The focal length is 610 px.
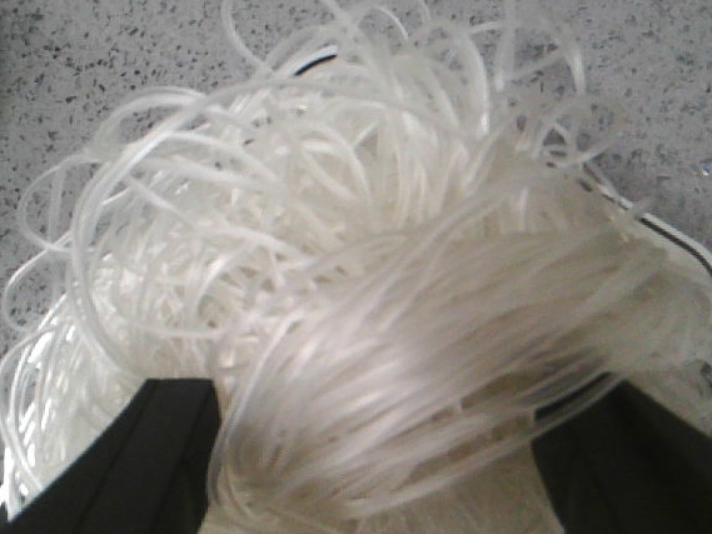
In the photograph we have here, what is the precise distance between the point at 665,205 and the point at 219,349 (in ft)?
0.52

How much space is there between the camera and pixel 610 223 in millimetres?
110

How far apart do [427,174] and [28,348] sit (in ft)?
0.47

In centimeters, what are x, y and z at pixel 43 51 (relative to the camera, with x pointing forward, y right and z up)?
(21.3, -10.7, 7.4)

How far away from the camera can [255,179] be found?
12.6 centimetres

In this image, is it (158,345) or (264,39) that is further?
(264,39)

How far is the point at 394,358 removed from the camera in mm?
101

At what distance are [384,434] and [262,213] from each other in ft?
0.17

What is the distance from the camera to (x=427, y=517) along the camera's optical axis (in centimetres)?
10.6

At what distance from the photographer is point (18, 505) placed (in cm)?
15.0

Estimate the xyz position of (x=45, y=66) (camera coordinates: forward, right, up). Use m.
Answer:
(0.213, -0.106, 0.069)

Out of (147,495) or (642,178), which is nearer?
(147,495)

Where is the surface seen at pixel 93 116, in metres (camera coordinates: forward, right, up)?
(0.210, -0.089, 0.051)

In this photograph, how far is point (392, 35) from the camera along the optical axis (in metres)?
0.21

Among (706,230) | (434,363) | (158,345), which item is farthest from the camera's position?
(706,230)

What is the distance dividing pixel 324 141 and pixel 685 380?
0.09 meters

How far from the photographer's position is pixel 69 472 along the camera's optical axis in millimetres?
82

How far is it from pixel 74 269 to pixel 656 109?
186mm

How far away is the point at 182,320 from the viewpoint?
0.404 ft

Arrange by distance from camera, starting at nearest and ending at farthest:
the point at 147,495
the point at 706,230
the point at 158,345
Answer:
1. the point at 147,495
2. the point at 158,345
3. the point at 706,230

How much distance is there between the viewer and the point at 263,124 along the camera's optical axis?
14.1 cm

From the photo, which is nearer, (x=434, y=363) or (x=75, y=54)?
(x=434, y=363)

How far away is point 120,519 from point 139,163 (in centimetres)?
9.3
